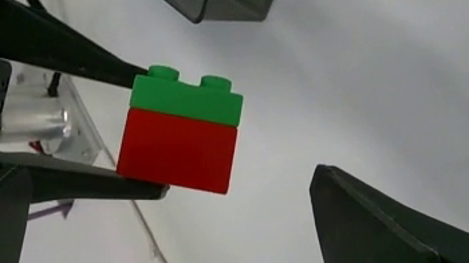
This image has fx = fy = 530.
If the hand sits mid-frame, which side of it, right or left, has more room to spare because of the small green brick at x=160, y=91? right
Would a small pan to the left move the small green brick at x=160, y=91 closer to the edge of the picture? no
